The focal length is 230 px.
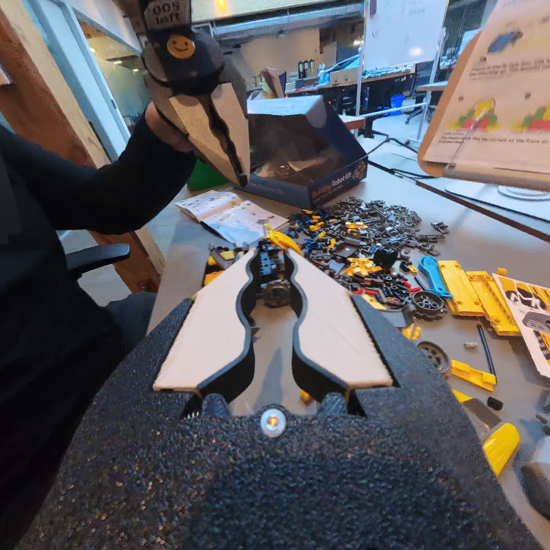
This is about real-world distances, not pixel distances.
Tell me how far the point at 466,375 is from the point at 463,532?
0.228m

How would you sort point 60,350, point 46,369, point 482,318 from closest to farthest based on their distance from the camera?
point 482,318 < point 46,369 < point 60,350

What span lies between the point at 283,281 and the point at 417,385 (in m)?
0.232

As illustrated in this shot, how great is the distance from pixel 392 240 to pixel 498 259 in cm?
13.6

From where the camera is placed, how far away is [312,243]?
0.397m

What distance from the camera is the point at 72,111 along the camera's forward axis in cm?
85.9

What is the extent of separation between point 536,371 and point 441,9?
382.3 centimetres

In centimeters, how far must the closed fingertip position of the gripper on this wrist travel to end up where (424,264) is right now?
26.8

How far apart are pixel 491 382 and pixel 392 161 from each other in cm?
68.9

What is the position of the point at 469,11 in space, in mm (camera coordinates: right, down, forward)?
(3939, -5337, 4670)

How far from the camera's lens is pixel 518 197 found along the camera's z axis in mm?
426

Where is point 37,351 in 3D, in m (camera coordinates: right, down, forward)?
(-0.295, 0.095, 0.287)

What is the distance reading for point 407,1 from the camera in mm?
2273

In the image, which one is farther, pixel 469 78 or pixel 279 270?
pixel 469 78

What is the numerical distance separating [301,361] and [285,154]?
626 millimetres

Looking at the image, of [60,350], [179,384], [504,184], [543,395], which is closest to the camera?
[179,384]

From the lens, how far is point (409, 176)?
598 millimetres

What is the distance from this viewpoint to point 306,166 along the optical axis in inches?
20.13

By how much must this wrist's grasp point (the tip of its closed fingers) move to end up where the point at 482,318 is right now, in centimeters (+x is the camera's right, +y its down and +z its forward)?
(22.9, 6.2, 10.1)

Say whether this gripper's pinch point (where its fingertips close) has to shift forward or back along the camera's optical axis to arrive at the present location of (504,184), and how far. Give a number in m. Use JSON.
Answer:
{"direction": "forward", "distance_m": 0.213}

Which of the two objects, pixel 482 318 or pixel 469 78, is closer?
pixel 482 318

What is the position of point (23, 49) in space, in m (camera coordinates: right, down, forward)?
(-0.763, -0.685, 0.699)

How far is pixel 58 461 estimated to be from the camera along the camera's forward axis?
28.4 cm

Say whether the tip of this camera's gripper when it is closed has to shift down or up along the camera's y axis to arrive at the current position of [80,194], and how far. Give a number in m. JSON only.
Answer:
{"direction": "up", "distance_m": 0.117}

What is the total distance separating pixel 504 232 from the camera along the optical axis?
36.5cm

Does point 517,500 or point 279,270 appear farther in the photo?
point 279,270

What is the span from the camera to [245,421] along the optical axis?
53 millimetres
